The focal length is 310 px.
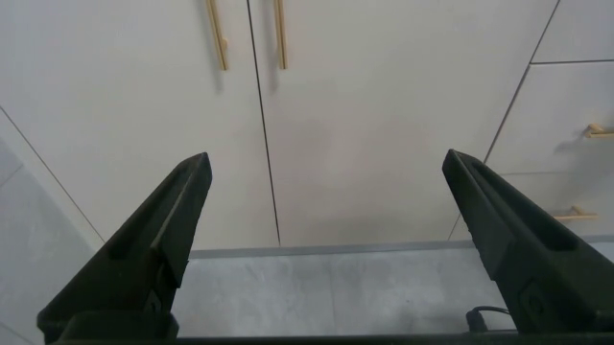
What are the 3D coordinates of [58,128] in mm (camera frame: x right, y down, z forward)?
(-378, -72, 476)

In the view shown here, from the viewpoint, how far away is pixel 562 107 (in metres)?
0.479

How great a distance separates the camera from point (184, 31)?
0.384m

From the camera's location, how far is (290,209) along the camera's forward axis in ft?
2.004

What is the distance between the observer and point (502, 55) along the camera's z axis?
0.421m

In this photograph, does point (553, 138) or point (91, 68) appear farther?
point (553, 138)

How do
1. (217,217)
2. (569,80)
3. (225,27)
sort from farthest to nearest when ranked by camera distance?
(217,217), (569,80), (225,27)

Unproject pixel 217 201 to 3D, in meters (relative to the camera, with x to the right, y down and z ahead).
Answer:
(-0.163, 0.049, 0.587)

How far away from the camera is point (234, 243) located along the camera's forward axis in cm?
67.6

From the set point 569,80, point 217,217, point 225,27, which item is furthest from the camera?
point 217,217

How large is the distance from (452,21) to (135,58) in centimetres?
40.9

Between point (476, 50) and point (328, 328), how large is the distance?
0.592 meters

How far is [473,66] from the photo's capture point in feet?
1.413

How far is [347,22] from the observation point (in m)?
0.385

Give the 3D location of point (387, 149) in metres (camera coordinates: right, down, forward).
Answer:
(0.139, -0.043, 0.523)

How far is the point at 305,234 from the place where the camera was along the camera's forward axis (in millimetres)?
666

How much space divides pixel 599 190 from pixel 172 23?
813 millimetres

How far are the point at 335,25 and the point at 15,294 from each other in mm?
643

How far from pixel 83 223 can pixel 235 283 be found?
0.342 meters

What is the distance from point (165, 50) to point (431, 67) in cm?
35.6

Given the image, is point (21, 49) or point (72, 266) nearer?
point (21, 49)

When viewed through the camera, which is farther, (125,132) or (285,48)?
(125,132)

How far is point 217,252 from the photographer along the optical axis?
2.543ft
